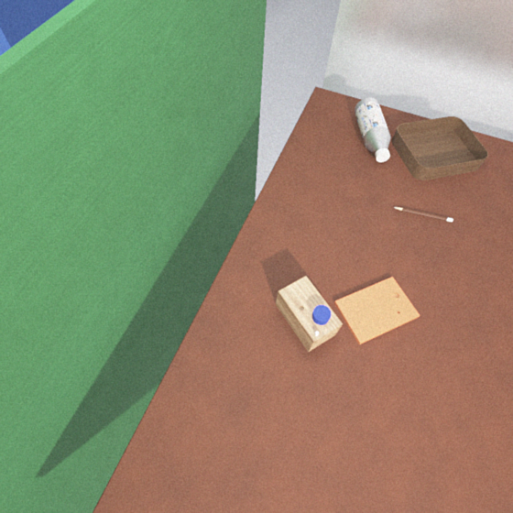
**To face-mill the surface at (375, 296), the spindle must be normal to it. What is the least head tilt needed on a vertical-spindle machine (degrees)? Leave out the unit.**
0

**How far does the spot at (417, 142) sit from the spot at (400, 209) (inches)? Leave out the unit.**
9.1

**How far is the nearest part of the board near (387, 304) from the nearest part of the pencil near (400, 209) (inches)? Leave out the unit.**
6.9

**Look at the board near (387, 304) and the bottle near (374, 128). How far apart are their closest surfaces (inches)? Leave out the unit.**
11.8

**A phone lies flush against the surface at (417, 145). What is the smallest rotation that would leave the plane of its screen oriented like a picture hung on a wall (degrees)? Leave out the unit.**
90

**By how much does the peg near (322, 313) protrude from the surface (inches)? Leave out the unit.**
0.6

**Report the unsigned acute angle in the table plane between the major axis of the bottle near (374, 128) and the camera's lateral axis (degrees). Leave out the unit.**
86

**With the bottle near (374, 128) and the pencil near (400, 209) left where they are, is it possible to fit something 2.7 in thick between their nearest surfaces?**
yes

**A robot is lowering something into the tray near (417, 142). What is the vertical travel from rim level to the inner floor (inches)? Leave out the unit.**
1.4

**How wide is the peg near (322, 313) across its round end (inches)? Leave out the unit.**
1.2

